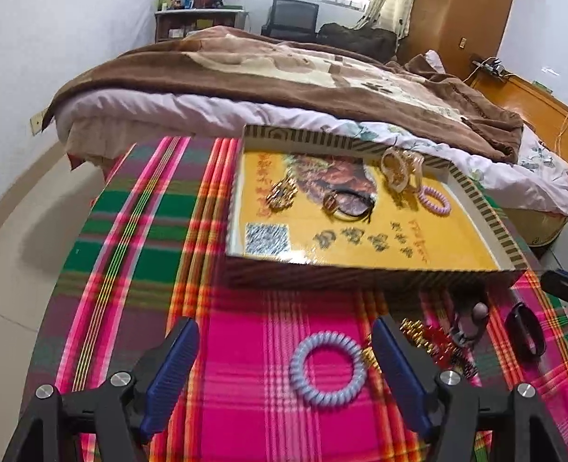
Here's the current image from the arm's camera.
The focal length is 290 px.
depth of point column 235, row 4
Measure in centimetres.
roughly 204.7 cm
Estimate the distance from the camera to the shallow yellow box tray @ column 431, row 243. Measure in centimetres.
roughly 28.8 cm
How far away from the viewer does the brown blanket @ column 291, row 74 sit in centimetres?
roughly 90.3 cm
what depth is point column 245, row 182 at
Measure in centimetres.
roughly 31.5 cm
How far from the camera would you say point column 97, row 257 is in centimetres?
roughly 21.2 cm
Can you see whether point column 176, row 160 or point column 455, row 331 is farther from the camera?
point column 176, row 160
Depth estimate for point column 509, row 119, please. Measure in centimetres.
roughly 101.1 cm
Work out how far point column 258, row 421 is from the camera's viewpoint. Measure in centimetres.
roughly 14.6 cm
